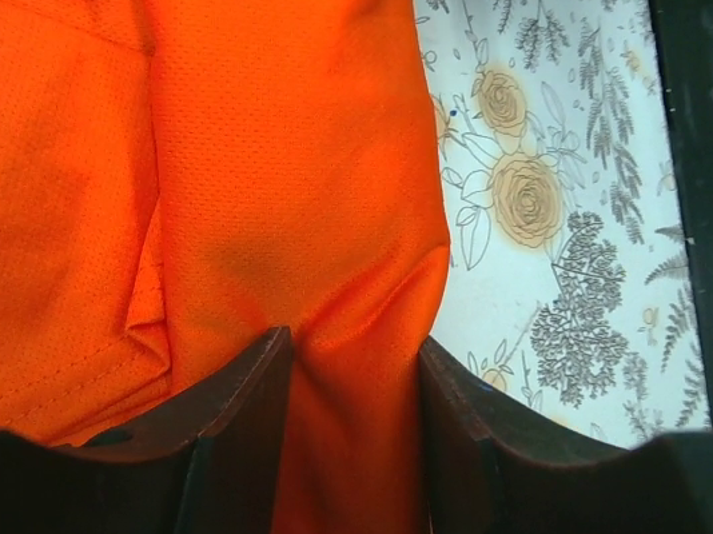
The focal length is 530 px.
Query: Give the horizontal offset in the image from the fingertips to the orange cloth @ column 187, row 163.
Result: 3.7 centimetres left
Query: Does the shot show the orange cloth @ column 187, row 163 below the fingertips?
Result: no
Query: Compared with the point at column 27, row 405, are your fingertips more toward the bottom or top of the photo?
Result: top
